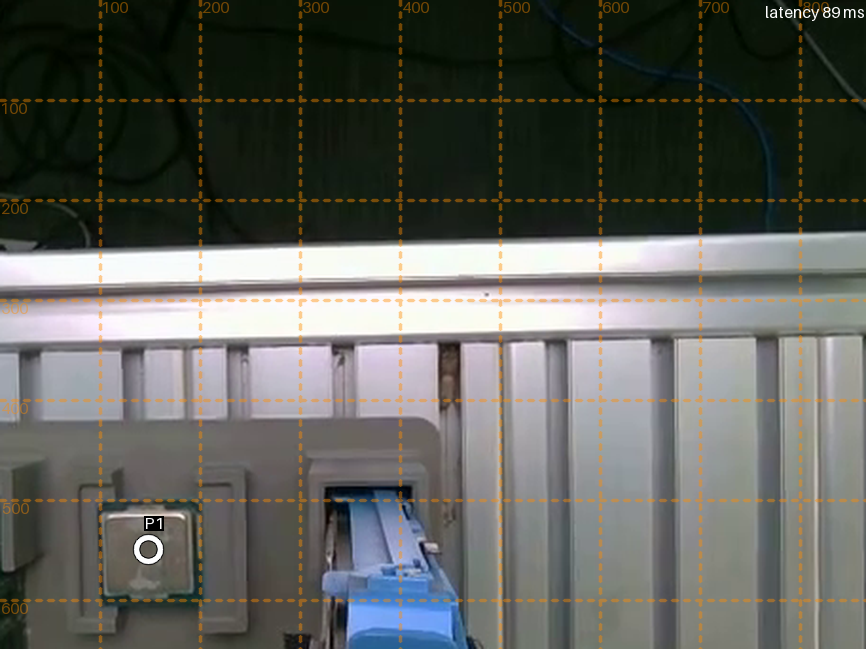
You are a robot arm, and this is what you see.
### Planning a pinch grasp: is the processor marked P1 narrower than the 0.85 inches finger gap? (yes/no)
no

